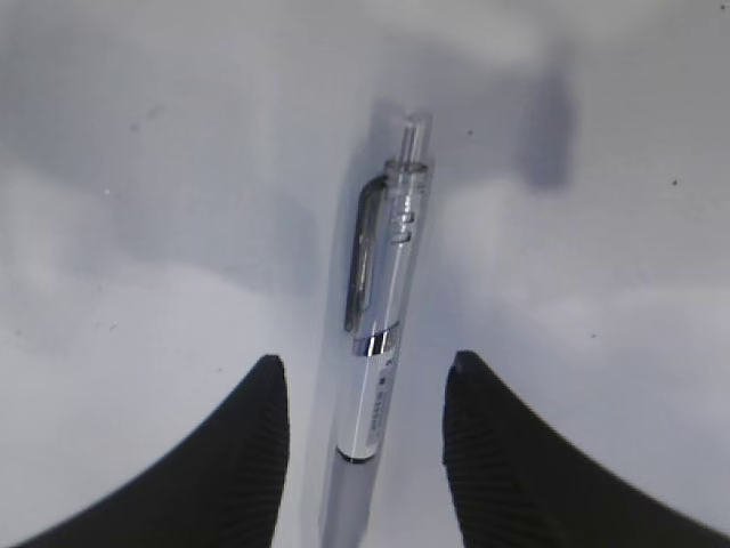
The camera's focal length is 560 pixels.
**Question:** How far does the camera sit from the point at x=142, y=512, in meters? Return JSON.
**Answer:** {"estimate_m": 0.066}

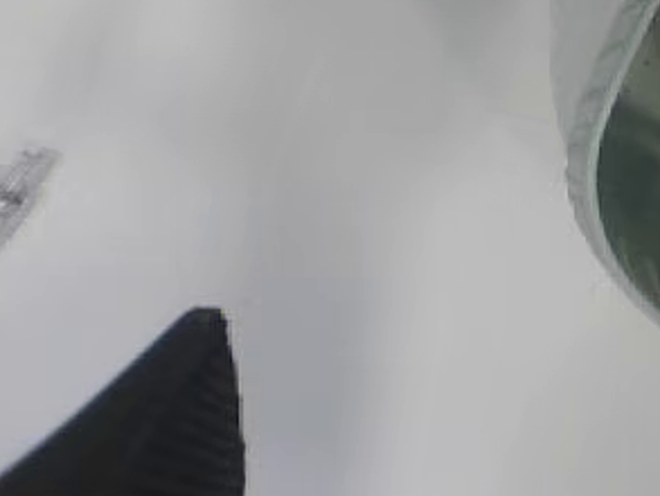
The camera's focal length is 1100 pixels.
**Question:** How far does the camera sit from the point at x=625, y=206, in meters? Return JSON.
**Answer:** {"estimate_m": 0.304}

